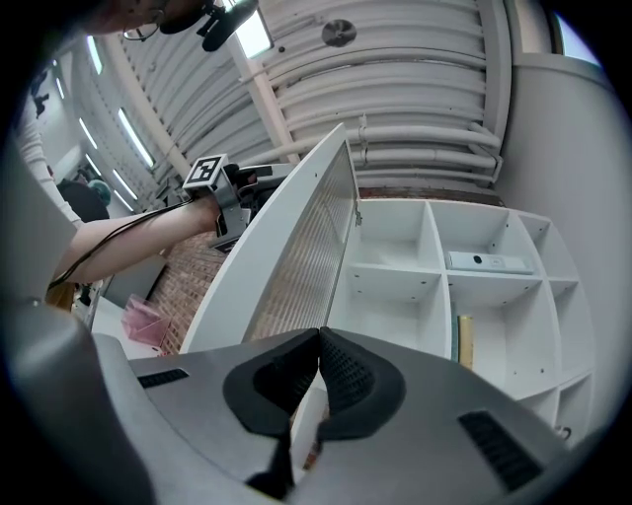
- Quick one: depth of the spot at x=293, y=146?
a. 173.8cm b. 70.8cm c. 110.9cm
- c
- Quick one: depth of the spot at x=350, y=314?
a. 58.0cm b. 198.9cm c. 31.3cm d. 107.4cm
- a
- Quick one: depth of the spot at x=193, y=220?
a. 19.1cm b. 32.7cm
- a
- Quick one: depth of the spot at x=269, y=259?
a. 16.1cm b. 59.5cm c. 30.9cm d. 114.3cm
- a
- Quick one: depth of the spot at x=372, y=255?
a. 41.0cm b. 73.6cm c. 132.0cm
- b
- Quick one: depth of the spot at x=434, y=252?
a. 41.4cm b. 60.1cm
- a
